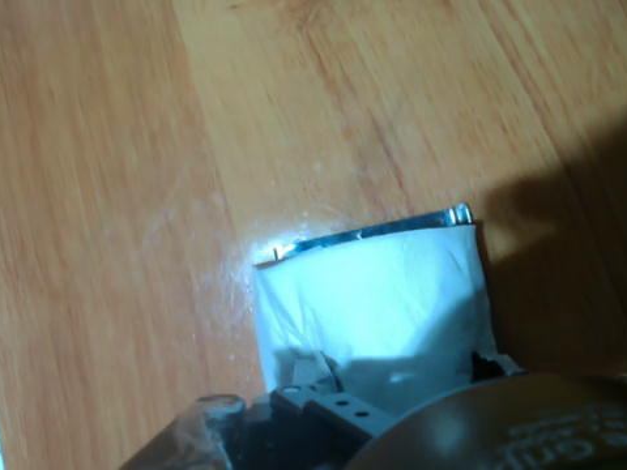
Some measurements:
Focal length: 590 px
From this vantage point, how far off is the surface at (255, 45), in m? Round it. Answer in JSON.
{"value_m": 0.32}

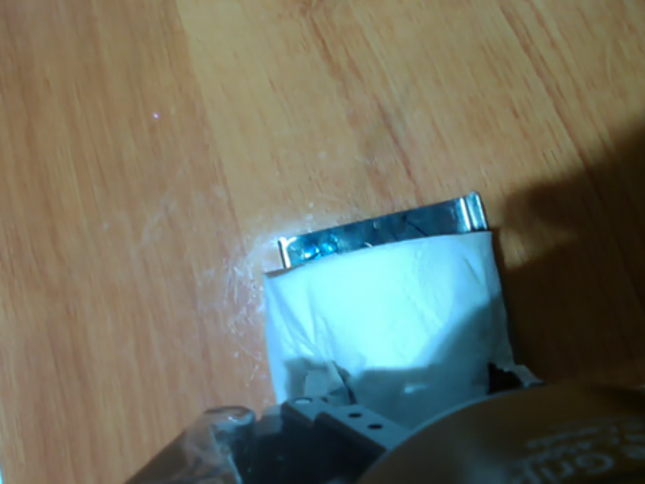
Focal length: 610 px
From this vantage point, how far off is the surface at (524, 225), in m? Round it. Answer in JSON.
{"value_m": 0.30}

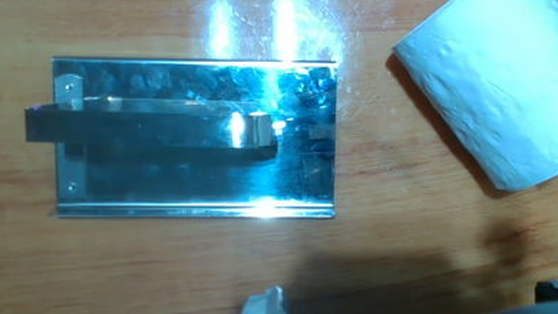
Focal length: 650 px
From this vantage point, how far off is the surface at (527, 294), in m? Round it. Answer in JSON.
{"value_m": 0.43}

